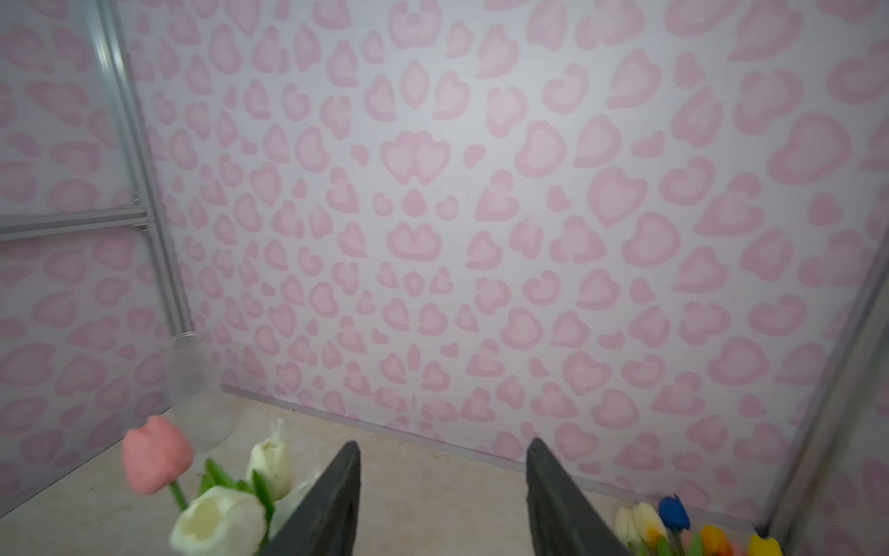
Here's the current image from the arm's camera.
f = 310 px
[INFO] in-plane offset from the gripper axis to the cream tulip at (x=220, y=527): 10.2 cm left, then 7.4 cm down
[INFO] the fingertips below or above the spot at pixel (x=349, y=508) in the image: above
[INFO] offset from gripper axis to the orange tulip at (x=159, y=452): 19.1 cm left, then 10.7 cm down
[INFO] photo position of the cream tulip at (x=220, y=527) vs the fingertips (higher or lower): lower
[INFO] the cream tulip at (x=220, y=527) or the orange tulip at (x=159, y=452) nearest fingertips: the cream tulip
